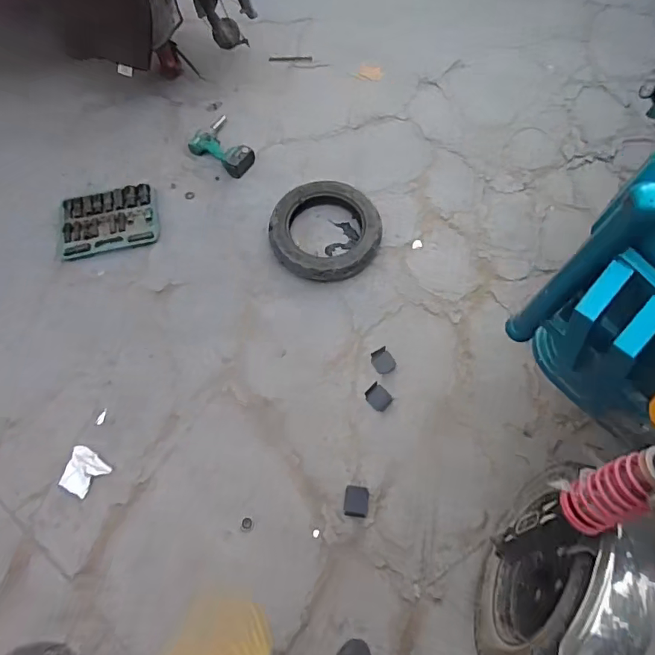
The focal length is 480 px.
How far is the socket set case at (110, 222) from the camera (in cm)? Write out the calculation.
Edges: (60, 232), (156, 211)
Real size ≈ 33.9 cm
Apparent size = √((156 − 60)² + (232 − 211)²) = 98 px
Distance from the camera = focal length × real size / apparent size = 480 × 33.9 / 98 = 166.0 cm
